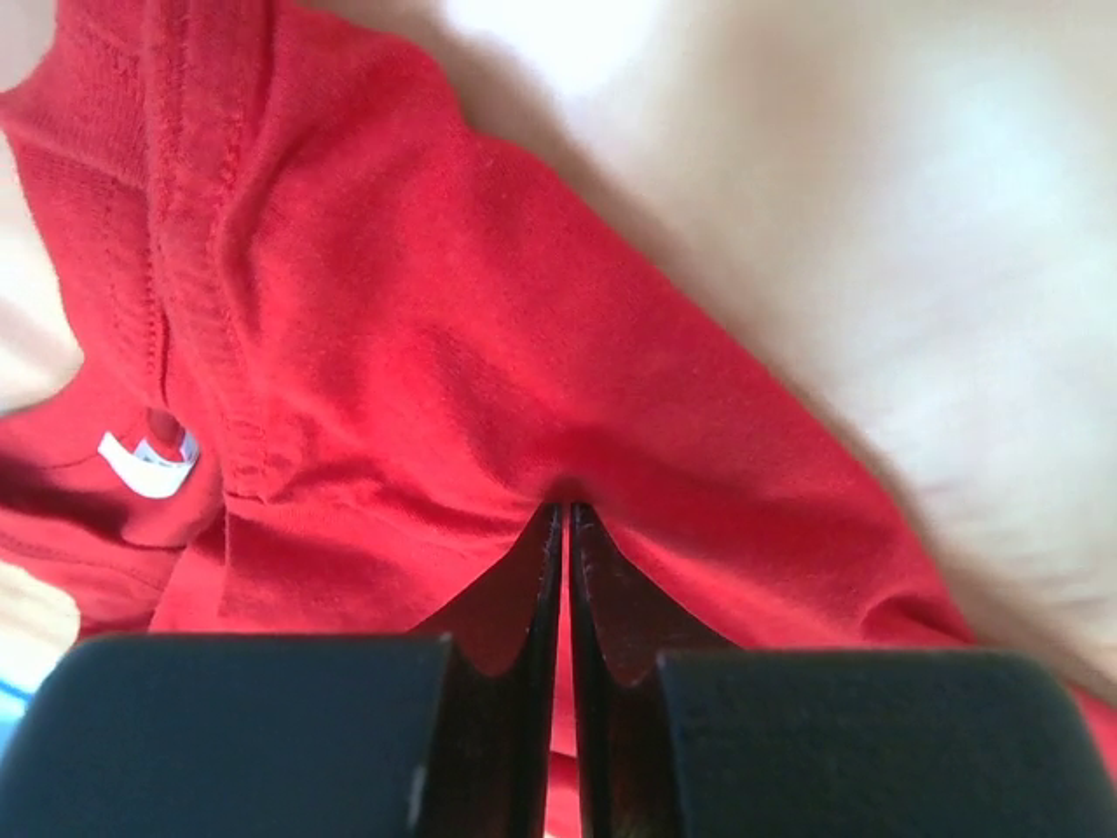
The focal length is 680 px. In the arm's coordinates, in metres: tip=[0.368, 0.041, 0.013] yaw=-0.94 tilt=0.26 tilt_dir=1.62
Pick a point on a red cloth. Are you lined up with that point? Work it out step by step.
Red cloth: pixel (405, 344)
Spot straight below the gripper: (567, 510)
Error right in the picture ≈ -0.029 m
Error up in the picture ≈ 0.043 m
Picture right, in the arm's axes = (cos(yaw), sin(yaw)) = (cos(-0.94), sin(-0.94)) = (0.590, -0.808)
Picture up, in the arm's axes = (-sin(yaw), cos(yaw)) = (0.808, 0.590)
Move = error right × picture right + error up × picture up = -0.029 × (0.590, -0.808) + 0.043 × (0.808, 0.590) = (0.018, 0.049) m
Target = tip + move = (0.368, 0.041) + (0.018, 0.049) = (0.386, 0.090) m
Distance to move = √(0.018² + 0.049²) = 0.052 m
Lined up (within 0.02 m)? 0.052 ≥ 0.02, so no
